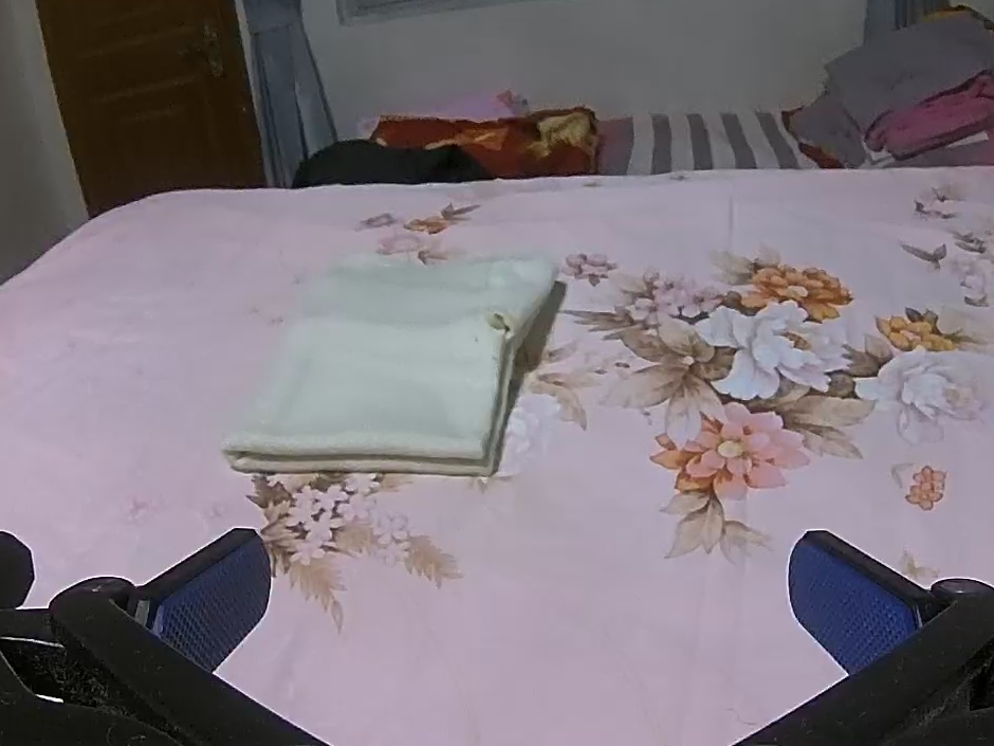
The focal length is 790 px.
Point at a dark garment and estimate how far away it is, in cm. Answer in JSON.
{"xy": [352, 161], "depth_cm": 152.9}
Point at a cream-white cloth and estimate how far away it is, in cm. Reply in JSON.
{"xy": [393, 366], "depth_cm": 45.6}
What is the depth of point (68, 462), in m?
0.51
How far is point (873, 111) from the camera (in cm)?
160.1
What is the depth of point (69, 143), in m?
2.47
